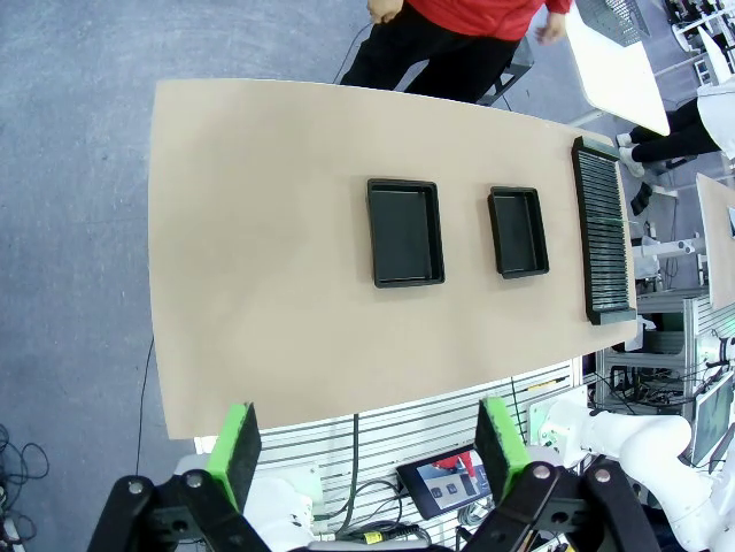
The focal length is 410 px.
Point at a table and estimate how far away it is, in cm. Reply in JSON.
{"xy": [252, 229], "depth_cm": 64.4}
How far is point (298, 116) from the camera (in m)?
0.682
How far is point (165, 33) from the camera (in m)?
1.362
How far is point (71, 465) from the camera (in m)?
1.176
